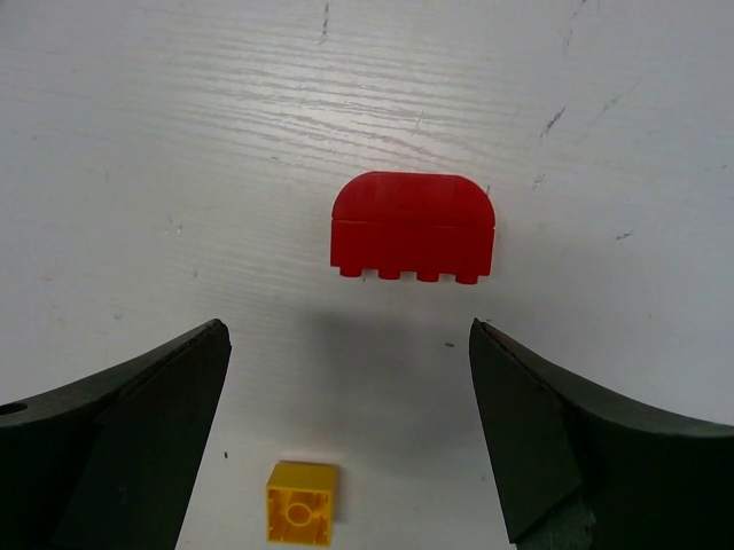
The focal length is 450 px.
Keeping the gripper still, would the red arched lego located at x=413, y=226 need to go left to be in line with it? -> Yes.
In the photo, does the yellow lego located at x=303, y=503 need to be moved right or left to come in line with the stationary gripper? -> right
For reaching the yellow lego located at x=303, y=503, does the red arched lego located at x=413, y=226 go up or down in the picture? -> down
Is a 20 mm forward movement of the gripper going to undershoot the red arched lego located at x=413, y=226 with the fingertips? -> Yes.
